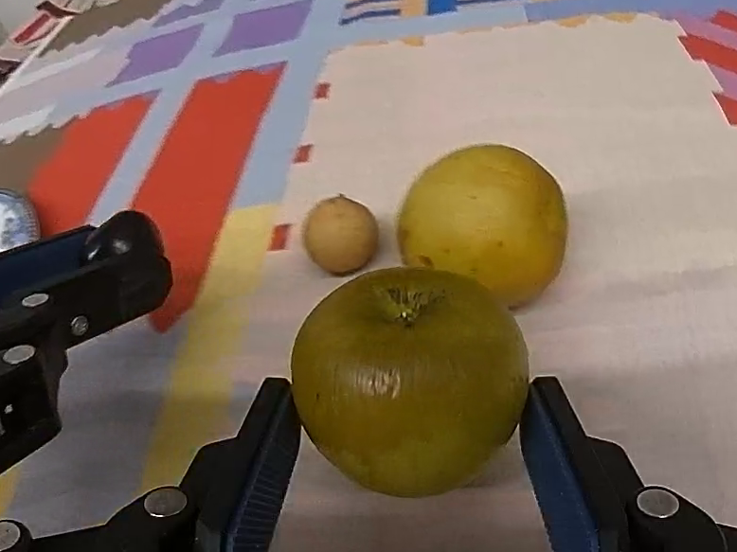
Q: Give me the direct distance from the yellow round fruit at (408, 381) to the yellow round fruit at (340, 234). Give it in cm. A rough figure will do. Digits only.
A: 9
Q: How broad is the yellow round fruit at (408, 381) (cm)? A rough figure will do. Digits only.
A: 5
